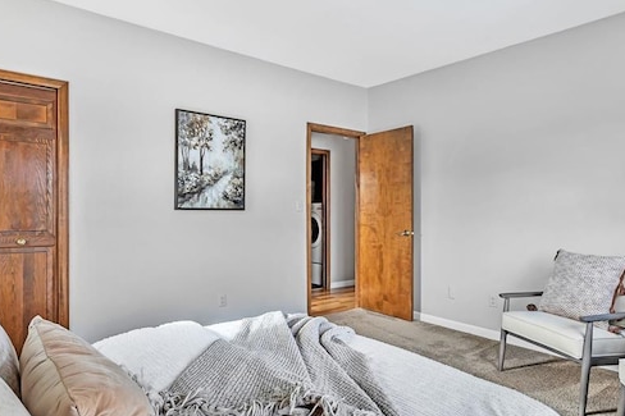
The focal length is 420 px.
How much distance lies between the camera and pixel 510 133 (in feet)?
12.7

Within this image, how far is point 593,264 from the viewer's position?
9.50 feet

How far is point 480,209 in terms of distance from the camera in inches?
160

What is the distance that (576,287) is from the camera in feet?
9.45

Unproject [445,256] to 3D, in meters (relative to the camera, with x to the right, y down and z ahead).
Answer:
(1.37, 0.51, 4.36)

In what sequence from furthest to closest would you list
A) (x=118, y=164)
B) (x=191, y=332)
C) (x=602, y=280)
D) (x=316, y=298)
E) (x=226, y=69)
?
(x=316, y=298) > (x=226, y=69) > (x=118, y=164) > (x=602, y=280) > (x=191, y=332)

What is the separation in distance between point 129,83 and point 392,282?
3.29 metres

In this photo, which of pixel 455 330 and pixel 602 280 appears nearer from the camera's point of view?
pixel 602 280

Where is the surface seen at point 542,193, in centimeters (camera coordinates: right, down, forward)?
(198, -12, 364)

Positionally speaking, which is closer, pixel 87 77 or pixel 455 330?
pixel 87 77

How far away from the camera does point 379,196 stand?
16.2ft

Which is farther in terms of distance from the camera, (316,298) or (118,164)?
(316,298)

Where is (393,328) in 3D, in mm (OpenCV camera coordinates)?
(826, 1225, 4261)

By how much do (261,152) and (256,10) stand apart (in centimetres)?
143

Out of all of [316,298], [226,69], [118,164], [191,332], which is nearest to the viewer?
[191,332]

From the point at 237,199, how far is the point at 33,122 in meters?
1.72

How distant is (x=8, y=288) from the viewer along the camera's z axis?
9.63 feet

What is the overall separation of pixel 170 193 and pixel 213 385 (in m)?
2.58

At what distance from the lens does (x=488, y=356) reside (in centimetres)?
341

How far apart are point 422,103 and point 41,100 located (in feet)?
11.6

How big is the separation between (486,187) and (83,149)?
3500 millimetres

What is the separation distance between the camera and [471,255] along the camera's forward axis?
4.13 meters

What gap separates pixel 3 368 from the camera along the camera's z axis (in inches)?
41.9
